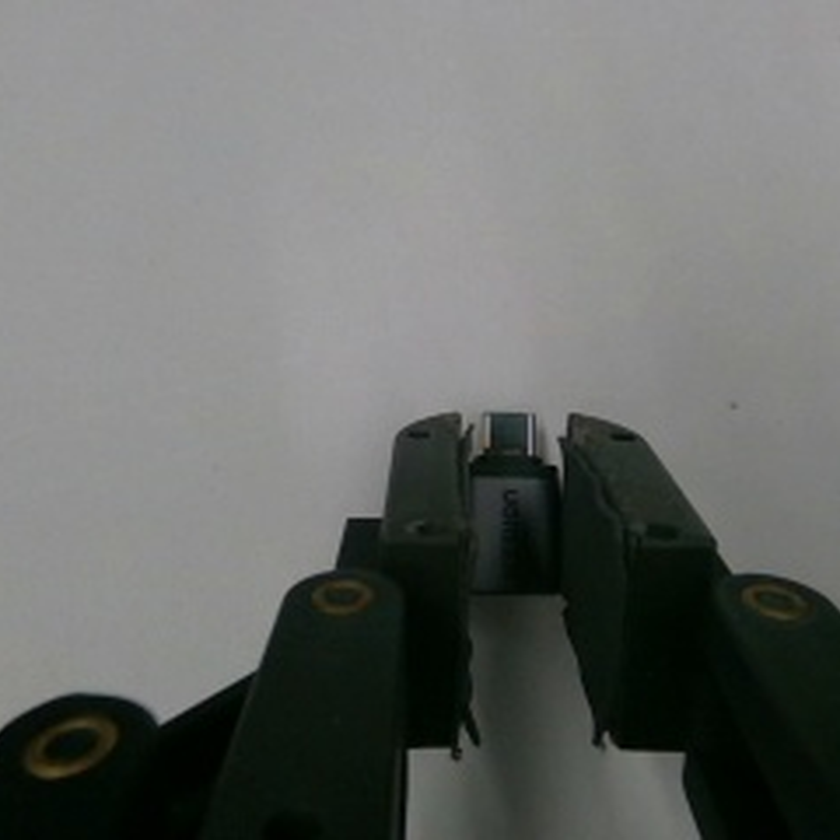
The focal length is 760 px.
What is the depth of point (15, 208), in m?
0.132
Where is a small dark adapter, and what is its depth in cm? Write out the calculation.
Location: (512, 481)
Edge pixels: (514, 414), (514, 593)
Span in the image = 593 - 414 = 179 px
Actual span ~ 2.2 cm
Distance = focal length * actual span / span in the image = 760 * 2.2 / 179 = 9.3 cm
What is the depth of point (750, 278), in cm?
12.4
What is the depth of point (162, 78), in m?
0.138
